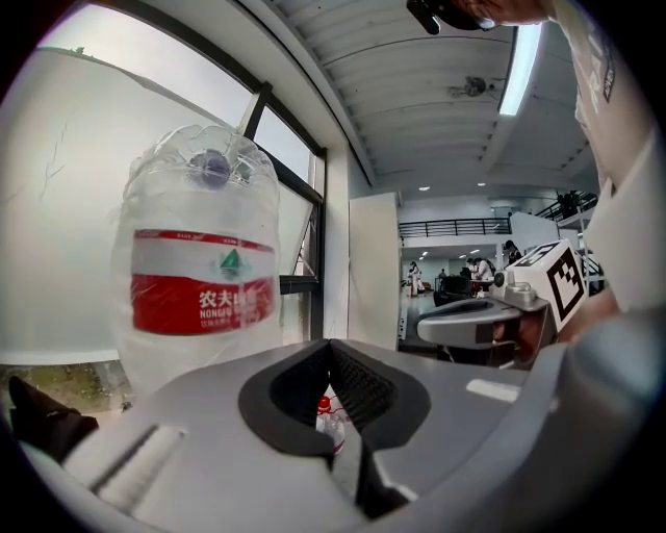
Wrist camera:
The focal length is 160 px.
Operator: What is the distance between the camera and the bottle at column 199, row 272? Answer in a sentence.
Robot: The bottle at column 199, row 272 sits about 11.9 cm away.
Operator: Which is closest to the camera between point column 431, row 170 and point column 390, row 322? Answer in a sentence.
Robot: Point column 390, row 322 is closest.
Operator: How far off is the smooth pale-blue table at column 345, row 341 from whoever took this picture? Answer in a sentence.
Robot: I can't spot any smooth pale-blue table.
